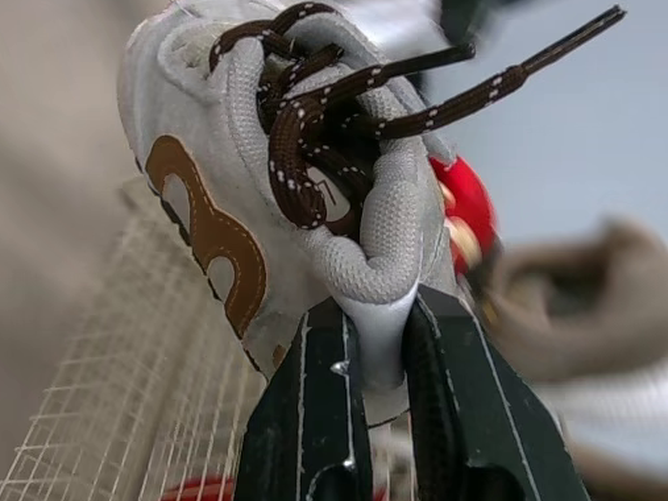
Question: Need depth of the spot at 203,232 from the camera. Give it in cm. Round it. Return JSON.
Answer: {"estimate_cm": 11}

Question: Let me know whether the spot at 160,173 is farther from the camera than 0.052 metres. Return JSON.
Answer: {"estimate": true}

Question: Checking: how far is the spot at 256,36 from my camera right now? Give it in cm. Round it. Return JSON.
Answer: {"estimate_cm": 11}

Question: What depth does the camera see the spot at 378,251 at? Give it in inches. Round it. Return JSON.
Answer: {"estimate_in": 3}

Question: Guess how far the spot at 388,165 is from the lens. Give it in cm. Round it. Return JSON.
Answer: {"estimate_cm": 9}

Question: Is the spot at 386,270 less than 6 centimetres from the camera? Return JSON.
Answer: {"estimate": false}

